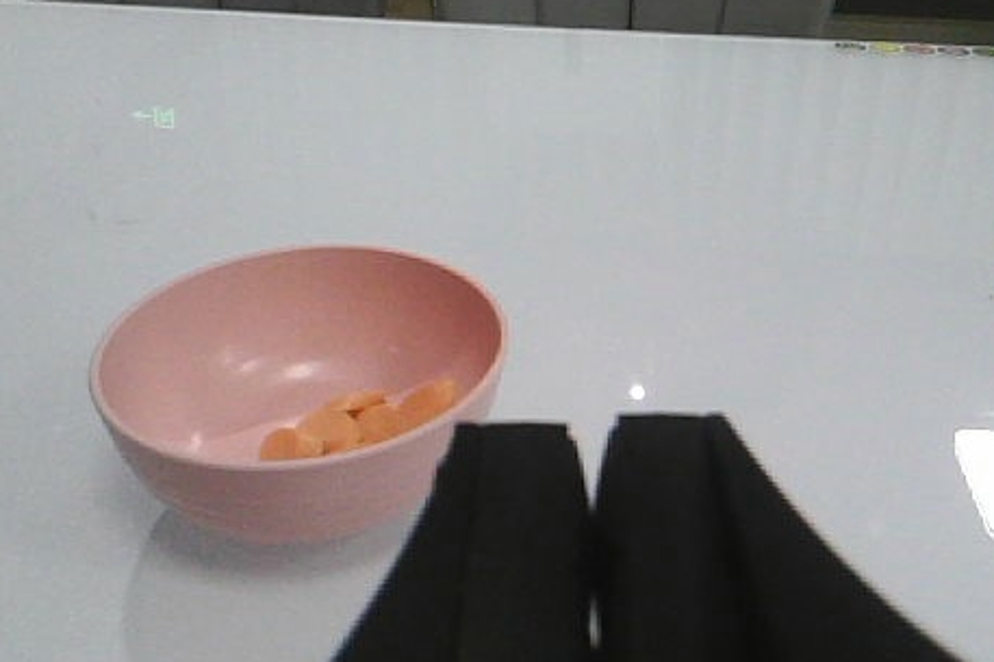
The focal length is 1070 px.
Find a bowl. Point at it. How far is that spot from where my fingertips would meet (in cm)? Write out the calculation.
Where the fingertips would meet: pixel (593, 500), depth ≈ 11.7 cm
Bowl: pixel (248, 341), depth ≈ 37.6 cm
Ahead = object depth − fingertip depth = 37.6 − 11.7 = 25.9 cm
Right of the fingertips ≈ -11.5 cm
Down from the fingertips ≈ 1.5 cm
Total distance = √(ahead² + right² + down²) = √(25.9² + (-11.5)² + 1.5²) = 28.4 cm
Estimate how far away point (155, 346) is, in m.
0.37
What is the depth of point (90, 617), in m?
0.32
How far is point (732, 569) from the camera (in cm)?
8.5
